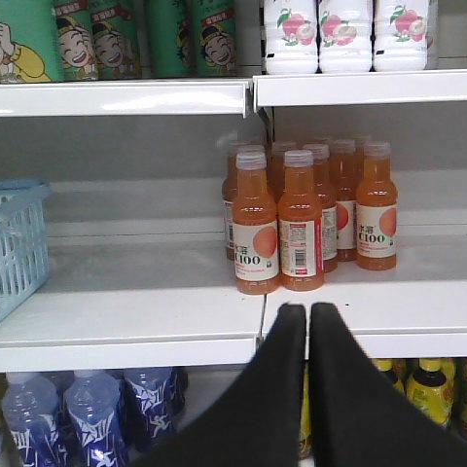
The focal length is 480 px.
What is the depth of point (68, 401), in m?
0.682
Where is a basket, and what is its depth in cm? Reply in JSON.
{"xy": [21, 263], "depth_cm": 65.6}
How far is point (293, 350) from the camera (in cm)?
9.2
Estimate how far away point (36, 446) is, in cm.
68.5
